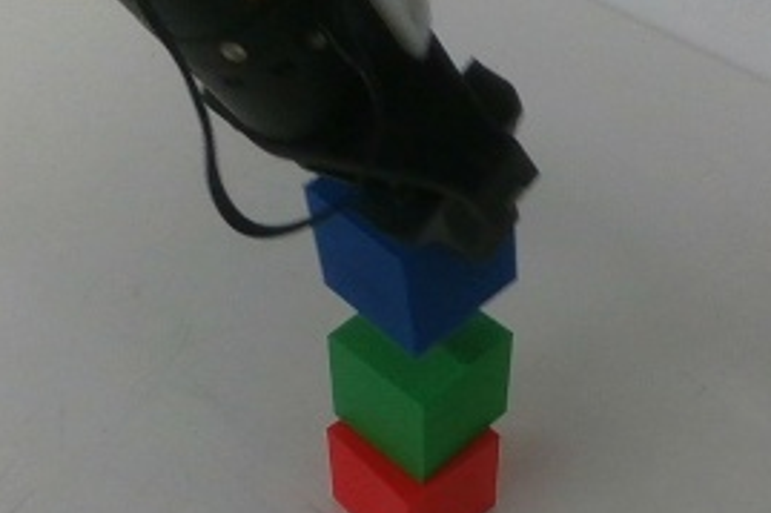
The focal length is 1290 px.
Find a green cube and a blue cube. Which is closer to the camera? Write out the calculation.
Green cube: at (419, 402), depth ≈ 46.0 cm
Blue cube: at (414, 288), depth ≈ 41.6 cm
Comparison: 41.6 < 46.0
Answer: blue cube
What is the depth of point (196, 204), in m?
0.667
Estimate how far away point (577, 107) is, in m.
0.729
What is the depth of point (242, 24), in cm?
29.9
